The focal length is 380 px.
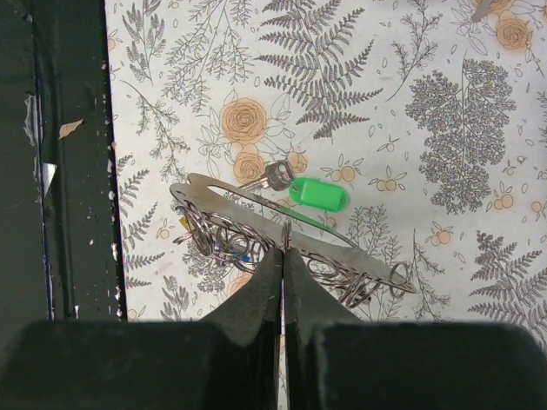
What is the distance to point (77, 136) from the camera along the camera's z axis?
0.33 m

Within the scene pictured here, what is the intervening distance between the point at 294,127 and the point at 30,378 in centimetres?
30.0

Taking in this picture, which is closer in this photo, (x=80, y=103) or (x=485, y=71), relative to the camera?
(x=485, y=71)

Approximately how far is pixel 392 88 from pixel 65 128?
283 mm

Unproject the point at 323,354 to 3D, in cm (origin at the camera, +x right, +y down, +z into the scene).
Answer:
(0.4, 1.3, 3.2)

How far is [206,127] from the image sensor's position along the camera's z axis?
0.32m

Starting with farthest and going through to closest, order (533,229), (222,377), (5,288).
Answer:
(5,288) → (533,229) → (222,377)

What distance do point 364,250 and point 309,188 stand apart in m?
0.07

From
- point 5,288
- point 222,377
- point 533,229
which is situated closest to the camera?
point 222,377

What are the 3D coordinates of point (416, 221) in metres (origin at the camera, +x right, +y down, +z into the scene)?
(0.118, 0.014, 0.306)

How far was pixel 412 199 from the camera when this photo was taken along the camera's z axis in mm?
307

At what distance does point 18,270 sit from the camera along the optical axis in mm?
324

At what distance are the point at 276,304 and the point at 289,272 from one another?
24 mm

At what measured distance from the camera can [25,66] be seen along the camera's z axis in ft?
1.10

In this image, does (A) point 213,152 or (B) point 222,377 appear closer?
(B) point 222,377

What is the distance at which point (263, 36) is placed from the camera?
1.067 feet

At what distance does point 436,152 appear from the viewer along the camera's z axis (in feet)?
1.01

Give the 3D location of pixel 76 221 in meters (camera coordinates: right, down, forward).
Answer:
(-0.169, 0.015, 0.326)

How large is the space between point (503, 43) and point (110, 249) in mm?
376

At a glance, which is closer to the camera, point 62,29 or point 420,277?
point 420,277

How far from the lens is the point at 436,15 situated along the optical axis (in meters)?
0.32

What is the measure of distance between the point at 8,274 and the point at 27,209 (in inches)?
2.28

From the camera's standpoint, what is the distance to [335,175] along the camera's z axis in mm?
313
